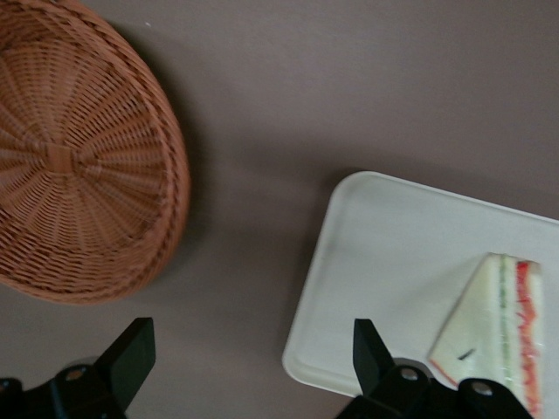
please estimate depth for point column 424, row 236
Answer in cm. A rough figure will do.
33 centimetres
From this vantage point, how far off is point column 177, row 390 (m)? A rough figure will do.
0.45 metres
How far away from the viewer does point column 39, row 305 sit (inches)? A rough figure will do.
17 inches
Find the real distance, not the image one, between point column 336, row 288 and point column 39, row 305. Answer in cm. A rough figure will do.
38 centimetres
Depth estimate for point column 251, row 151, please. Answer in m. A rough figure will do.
0.33 metres
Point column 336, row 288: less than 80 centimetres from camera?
yep
